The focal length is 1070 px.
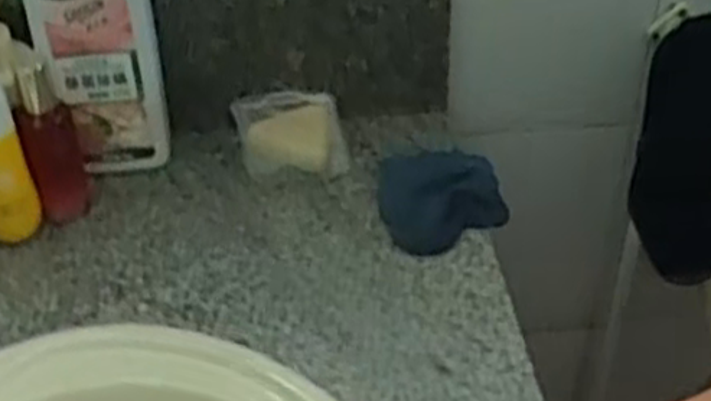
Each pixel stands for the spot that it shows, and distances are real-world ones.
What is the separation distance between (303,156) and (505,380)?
0.913ft

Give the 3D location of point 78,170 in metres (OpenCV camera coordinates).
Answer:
(-0.228, -0.024, 0.878)

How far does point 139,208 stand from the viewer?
91.6 cm

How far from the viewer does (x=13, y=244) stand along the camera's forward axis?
0.876 meters

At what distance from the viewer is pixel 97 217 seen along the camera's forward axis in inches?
35.39

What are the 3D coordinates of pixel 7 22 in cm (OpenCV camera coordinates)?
(-28.1, -14.4, 86.4)

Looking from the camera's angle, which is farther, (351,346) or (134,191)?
(134,191)

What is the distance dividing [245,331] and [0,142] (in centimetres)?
24.2

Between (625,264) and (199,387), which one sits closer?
(199,387)

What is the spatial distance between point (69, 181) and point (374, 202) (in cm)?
25.4

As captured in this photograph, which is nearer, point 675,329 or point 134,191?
point 134,191

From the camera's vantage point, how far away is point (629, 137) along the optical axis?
43.40 inches

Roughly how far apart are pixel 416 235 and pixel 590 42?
13.96 inches

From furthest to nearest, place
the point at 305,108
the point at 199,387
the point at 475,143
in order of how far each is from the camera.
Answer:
the point at 475,143 > the point at 305,108 > the point at 199,387

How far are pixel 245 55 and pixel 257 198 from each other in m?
0.128

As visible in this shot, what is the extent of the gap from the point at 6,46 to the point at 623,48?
24.91 inches

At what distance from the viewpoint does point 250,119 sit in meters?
0.949

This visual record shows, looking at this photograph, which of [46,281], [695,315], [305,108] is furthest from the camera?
[695,315]

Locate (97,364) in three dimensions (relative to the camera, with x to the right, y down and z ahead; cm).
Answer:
(-18.8, 11.9, 77.5)

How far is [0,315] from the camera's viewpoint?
2.705 feet

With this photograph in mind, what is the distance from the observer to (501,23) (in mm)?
1026

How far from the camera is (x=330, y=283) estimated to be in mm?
844

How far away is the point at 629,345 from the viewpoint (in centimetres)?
124.6
